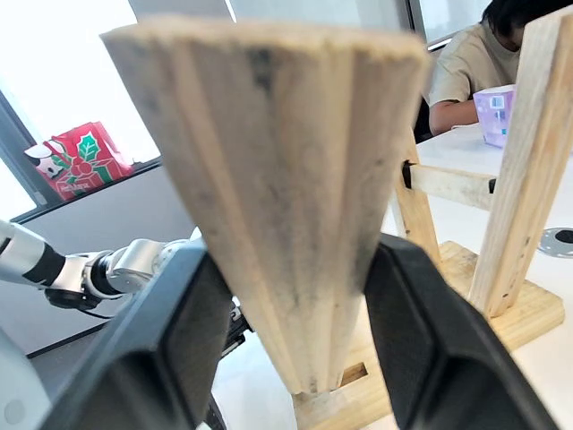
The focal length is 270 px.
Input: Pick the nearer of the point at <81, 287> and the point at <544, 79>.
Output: point at <544, 79>
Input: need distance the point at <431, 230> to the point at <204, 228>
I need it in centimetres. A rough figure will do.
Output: 29
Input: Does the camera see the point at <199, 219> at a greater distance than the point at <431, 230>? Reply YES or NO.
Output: NO
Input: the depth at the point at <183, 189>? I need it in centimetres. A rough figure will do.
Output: 6
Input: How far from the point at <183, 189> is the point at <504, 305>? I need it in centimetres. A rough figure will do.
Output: 27
